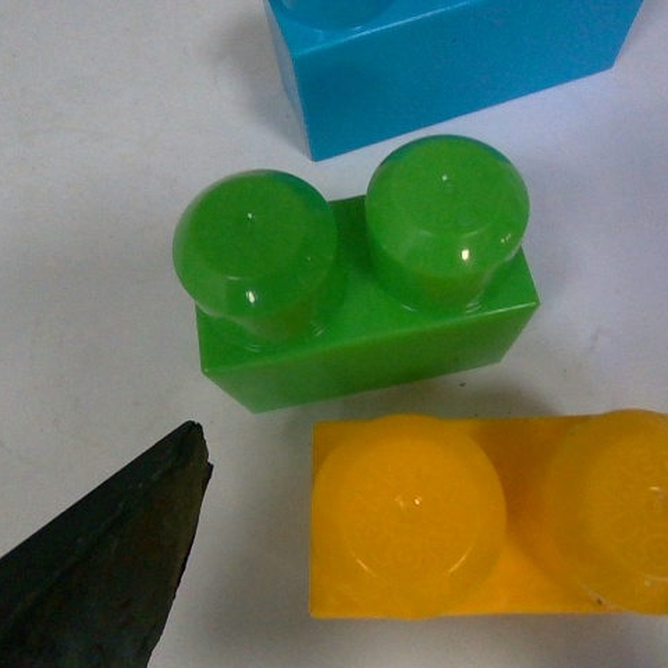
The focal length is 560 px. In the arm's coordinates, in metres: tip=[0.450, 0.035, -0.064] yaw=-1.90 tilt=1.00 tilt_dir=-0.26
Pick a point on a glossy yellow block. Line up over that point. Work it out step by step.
Glossy yellow block: at (523, 517)
Spot straight below the gripper: (423, 458)
Error right in the picture ≈ 0.015 m
Error up in the picture ≈ -0.013 m
Picture right, in the arm's axes = (cos(yaw), sin(yaw)) = (cos(-1.90), sin(-1.90)) = (-0.323, -0.946)
Picture up, in the arm's axes = (-sin(yaw), cos(yaw)) = (0.946, -0.323)
Move = error right × picture right + error up × picture up = 0.015 × (-0.323, -0.946) + (-0.013) × (0.946, -0.323) = (-0.017, -0.010) m
New position = tip + move = (0.450, 0.035) + (-0.017, -0.010) = (0.433, 0.025) m
Length of the move = √((-0.017)² + (-0.010)²) = 0.01972 m
Already lined up (within 0.02 m)? 0.01972 < 0.02, so yes
